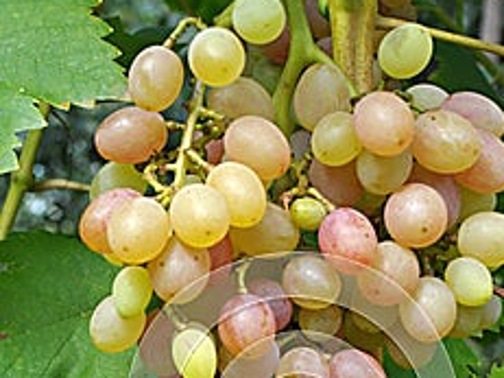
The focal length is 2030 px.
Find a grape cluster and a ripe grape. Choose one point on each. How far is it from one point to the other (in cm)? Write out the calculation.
Grape cluster: at (295, 339), depth ≈ 62.6 cm
Ripe grape: at (132, 136), depth ≈ 63.0 cm
Offset in the image plane ≈ 8.1 cm
Depth offset = 63.0 - 62.6 = 0.4 cm
Straight-line distance = √(offset in the image plane² + depth offset²) = √(8.1² + 0.4²) = 8.1 cm
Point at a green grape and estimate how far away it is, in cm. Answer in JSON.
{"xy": [195, 355], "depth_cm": 59.9}
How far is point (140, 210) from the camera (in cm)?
60.0
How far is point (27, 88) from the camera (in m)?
0.69
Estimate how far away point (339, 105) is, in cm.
63.6
